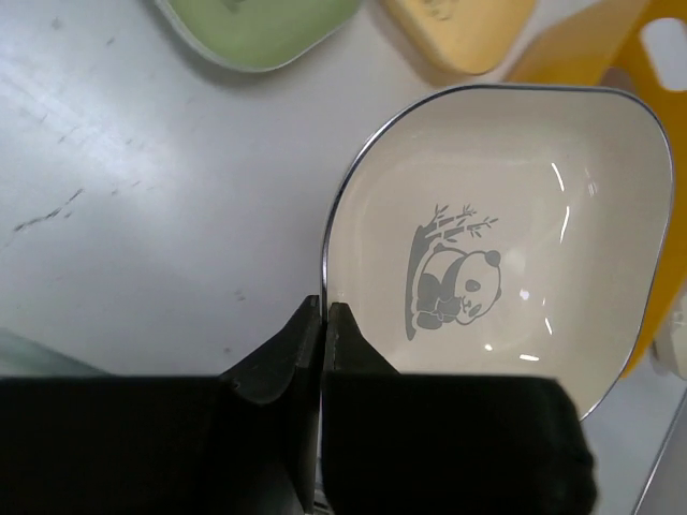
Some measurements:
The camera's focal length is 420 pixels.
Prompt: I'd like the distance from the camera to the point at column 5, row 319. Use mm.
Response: 236 mm

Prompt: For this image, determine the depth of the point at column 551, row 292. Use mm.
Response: 192 mm

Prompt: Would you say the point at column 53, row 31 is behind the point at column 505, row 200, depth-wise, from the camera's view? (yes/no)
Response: yes

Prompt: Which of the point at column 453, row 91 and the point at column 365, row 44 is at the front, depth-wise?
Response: the point at column 453, row 91

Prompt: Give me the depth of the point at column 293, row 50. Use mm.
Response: 268 mm

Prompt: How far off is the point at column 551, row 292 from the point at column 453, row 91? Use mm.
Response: 107 mm

